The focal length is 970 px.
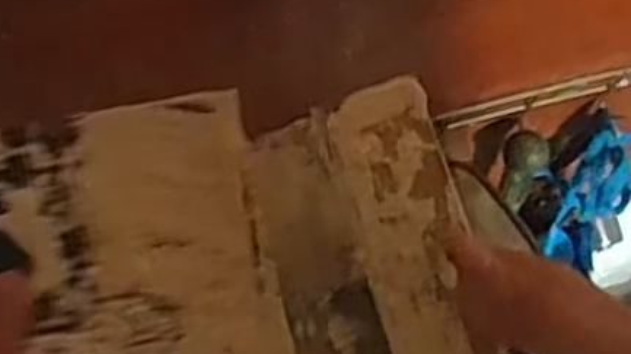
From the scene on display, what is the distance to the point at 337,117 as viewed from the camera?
27.2 centimetres

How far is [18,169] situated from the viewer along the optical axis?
0.814 feet

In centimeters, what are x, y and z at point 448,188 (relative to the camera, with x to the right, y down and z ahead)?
(3.7, 0.3, 27.3)

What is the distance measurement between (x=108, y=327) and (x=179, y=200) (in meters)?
0.039

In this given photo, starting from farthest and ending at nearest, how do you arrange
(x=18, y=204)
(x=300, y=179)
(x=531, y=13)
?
(x=531, y=13) → (x=300, y=179) → (x=18, y=204)

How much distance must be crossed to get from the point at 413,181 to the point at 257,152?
0.045 m

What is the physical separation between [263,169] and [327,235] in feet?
0.086

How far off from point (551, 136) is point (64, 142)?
0.533 m

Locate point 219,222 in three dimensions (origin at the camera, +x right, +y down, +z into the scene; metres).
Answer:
(-0.027, 0.013, 0.272)

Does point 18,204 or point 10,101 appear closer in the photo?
point 18,204

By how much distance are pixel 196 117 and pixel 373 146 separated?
1.98 inches

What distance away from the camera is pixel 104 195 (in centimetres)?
25.7

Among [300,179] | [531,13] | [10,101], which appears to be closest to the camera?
[300,179]

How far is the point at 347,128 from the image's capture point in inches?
10.74

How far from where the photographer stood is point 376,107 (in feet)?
0.898

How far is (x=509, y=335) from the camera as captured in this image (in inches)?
10.49

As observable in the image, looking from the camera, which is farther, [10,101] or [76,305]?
[10,101]

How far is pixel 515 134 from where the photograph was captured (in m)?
0.686

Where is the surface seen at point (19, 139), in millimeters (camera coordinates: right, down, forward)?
(-76, -10, 247)

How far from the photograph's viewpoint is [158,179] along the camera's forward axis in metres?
0.265

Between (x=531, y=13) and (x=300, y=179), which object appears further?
(x=531, y=13)

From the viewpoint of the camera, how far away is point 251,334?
272mm
